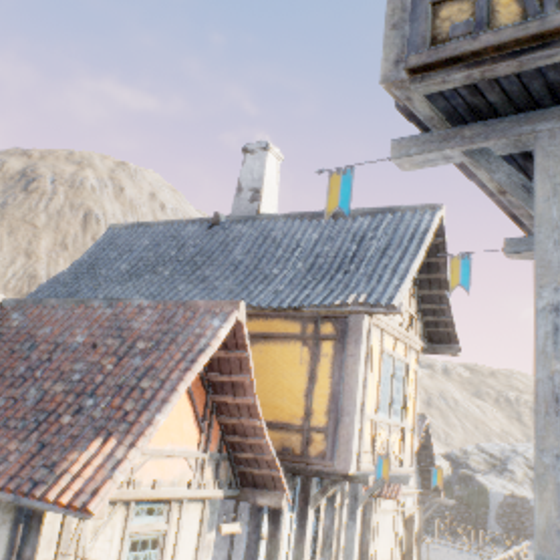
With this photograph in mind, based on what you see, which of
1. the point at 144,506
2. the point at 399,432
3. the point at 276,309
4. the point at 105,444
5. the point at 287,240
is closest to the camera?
the point at 105,444

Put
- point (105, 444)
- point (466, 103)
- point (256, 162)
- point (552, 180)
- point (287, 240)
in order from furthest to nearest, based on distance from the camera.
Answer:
point (256, 162) > point (287, 240) > point (105, 444) > point (466, 103) > point (552, 180)

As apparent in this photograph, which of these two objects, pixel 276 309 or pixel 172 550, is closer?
pixel 172 550

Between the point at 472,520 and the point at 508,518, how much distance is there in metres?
2.23

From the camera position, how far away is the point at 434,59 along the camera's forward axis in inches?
172

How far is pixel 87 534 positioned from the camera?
29.7ft

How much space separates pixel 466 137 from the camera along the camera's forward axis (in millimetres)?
4988

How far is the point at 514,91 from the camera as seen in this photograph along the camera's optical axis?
4.54 meters

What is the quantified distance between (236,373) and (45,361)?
3.07m

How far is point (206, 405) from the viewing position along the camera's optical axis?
1113 cm

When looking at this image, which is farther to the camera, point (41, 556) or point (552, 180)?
point (41, 556)

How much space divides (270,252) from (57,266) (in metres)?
68.7

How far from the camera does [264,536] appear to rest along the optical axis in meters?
13.7

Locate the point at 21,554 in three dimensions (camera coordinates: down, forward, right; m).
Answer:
(3.42, 8.47, -3.24)

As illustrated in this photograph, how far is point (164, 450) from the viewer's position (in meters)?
10.2

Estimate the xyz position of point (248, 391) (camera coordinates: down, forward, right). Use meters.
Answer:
(1.82, 10.90, -0.50)

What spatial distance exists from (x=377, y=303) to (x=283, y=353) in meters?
2.43

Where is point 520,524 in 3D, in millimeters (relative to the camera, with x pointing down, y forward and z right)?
(14801, 40164, 14772)

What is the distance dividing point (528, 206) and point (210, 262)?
1212 centimetres

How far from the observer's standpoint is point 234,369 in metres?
10.9

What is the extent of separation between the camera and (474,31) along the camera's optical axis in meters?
4.28

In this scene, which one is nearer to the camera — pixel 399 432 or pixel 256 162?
pixel 399 432

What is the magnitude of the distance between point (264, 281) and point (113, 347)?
16.1 feet
